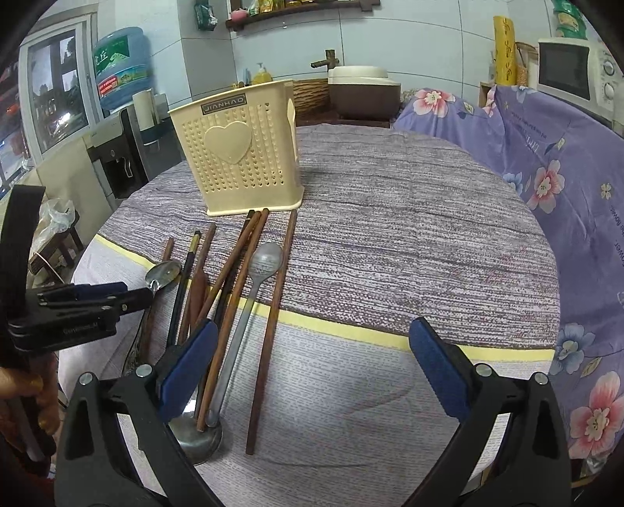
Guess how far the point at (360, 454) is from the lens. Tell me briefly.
Close to 98 millimeters.

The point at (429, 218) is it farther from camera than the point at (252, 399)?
Yes

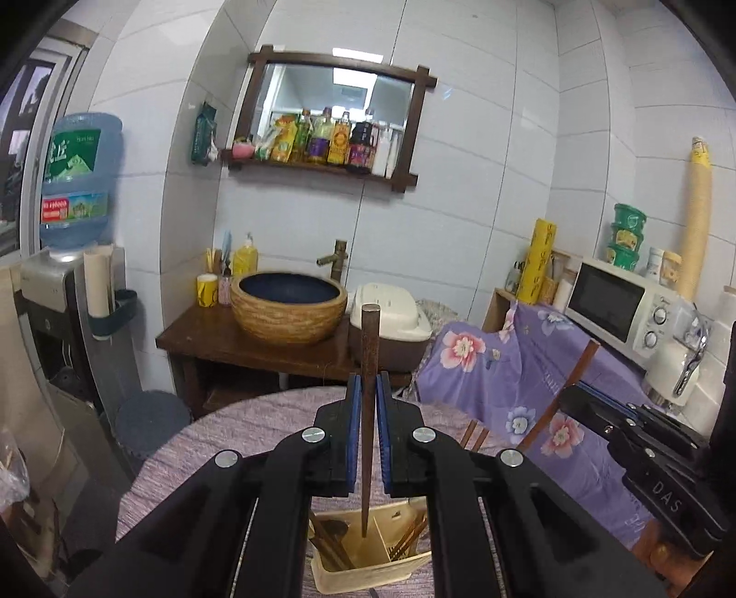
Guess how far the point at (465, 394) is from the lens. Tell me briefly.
Close to 778 millimeters.

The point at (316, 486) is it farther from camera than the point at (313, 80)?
No

